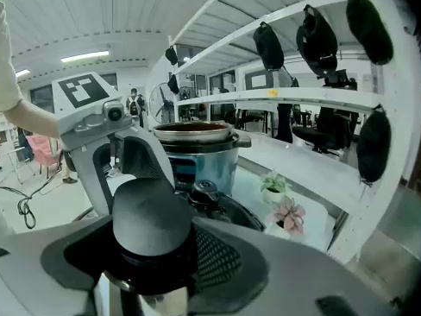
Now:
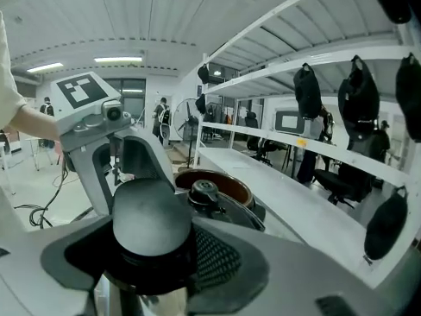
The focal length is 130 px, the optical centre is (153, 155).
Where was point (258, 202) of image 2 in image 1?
[244, 161]
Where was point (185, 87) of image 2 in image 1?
[157, 75]
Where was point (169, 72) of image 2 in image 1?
[138, 63]
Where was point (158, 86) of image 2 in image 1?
[129, 79]
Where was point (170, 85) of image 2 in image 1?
[141, 75]
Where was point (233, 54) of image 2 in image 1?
[197, 32]
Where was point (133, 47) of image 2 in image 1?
[98, 42]
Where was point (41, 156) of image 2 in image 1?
[23, 170]
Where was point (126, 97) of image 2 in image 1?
hidden
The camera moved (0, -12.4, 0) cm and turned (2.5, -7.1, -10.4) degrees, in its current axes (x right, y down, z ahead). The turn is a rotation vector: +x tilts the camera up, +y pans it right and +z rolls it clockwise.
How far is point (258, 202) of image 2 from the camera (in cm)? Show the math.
In image 1: (244, 161)
Lens distortion: too large to triangulate
Depth ≈ 71.8 cm
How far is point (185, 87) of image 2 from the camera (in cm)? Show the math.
In image 1: (157, 75)
Lens distortion: too large to triangulate
Depth ≈ 435.1 cm
